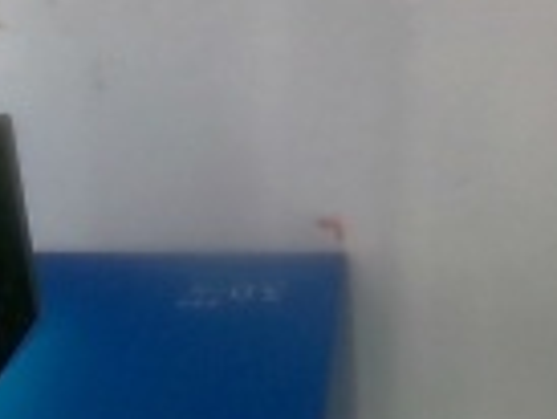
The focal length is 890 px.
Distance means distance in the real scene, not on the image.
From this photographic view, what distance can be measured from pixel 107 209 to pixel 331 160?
83 millimetres

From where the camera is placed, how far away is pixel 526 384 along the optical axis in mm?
331

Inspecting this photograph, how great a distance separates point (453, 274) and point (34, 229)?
15.2 centimetres

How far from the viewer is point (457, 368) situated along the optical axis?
13.09 inches

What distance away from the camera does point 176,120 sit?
1.009 feet

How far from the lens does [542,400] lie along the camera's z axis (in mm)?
333

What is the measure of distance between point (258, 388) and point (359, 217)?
83mm

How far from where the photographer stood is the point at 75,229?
331 millimetres

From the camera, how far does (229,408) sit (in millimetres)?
247

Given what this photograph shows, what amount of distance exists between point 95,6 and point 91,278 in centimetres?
9.3

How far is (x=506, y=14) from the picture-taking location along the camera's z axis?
0.904 ft

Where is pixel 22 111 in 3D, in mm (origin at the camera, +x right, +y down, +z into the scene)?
(-87, -34, 314)

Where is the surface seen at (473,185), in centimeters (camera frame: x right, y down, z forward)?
(6.8, -0.9, 30.2)

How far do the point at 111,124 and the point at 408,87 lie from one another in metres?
0.103

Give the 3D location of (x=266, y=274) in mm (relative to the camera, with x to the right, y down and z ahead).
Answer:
(-3, 22, 309)

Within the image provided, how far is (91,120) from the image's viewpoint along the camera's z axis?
312 mm

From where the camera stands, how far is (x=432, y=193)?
12.02 inches
